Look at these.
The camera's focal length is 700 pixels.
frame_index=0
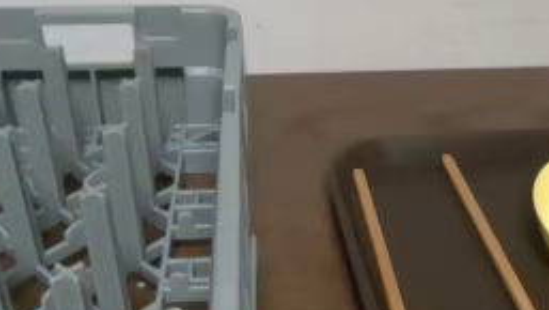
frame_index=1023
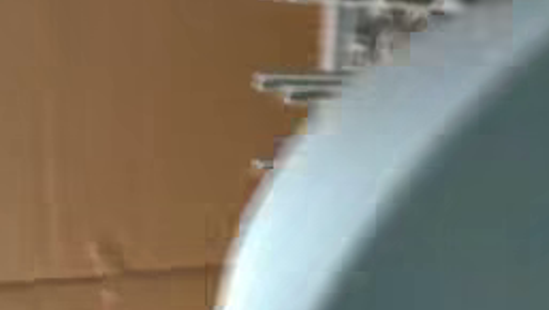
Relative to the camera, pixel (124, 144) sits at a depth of 533 mm.
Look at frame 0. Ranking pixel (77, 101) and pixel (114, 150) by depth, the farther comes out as pixel (77, 101).
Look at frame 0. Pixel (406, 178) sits 458 mm from the camera.
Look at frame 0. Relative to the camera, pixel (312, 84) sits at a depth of 598 mm.
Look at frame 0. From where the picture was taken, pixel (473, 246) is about 391 mm away.
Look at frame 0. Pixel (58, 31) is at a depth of 490 mm.
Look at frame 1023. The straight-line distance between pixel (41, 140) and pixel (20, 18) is 87 mm.
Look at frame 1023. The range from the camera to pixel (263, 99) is 549 mm.
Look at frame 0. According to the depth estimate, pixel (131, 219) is 353 mm from the camera.
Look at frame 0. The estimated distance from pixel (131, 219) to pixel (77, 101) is 148 mm.
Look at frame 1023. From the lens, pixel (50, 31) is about 502 mm away.
